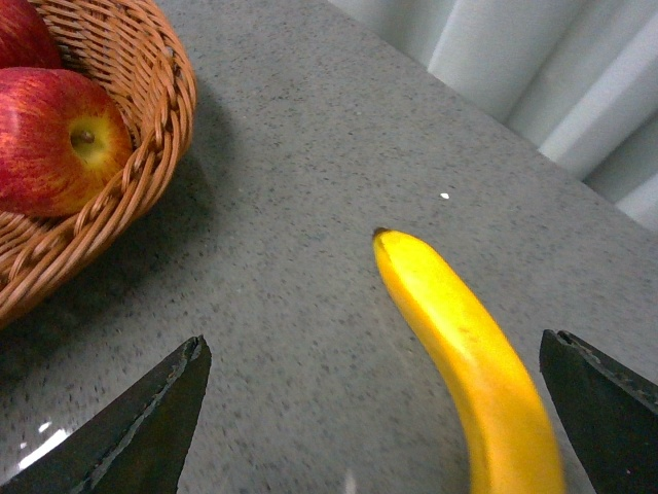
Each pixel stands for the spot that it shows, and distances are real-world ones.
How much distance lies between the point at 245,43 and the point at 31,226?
0.230 meters

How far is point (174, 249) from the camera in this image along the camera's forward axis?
244mm

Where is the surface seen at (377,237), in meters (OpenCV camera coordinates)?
(0.028, -0.009, 0.240)

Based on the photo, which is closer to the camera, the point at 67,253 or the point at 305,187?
the point at 67,253

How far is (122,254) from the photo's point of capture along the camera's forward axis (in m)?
0.237

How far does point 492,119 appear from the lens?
1.148 ft

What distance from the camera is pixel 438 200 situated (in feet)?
0.960

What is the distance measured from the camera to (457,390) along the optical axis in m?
0.200

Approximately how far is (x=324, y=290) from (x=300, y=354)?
0.041 meters

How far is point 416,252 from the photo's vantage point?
228 mm

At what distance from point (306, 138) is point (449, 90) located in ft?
0.482

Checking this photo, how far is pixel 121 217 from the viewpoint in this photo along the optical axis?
17.3cm

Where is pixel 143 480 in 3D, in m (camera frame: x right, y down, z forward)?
(-0.035, 0.043, 0.076)

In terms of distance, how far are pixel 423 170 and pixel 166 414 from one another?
26.3 cm

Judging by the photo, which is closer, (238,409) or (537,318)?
(238,409)

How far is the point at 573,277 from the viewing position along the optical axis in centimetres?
27.7

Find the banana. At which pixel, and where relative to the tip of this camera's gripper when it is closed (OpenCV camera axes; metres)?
[464,349], offset (0.058, 0.025, 0.099)

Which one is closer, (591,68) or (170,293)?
(170,293)
